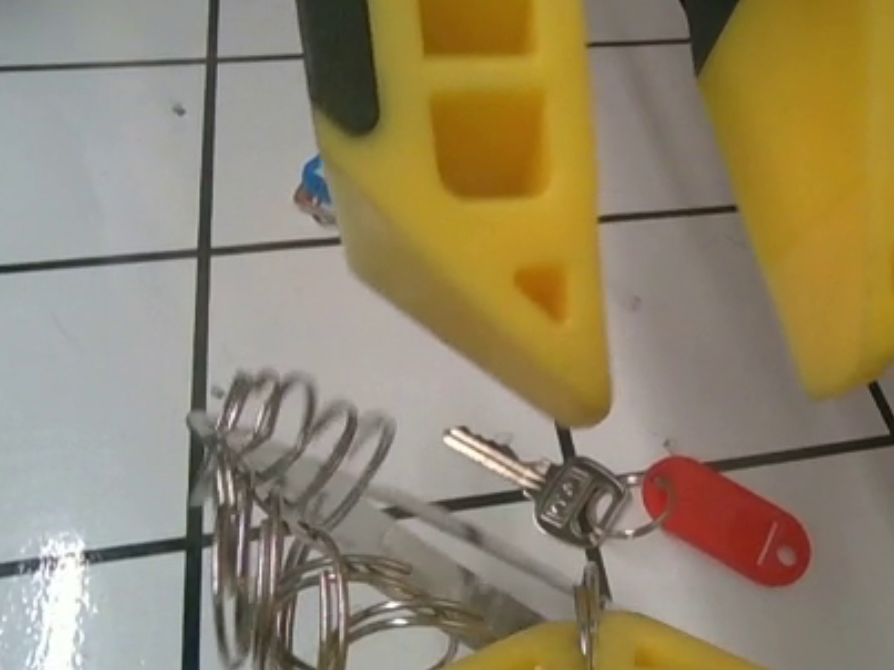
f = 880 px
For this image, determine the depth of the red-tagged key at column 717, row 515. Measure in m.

I'd estimate 0.237 m.

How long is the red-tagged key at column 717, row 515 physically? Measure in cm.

Roughly 4.9 cm at its longest.

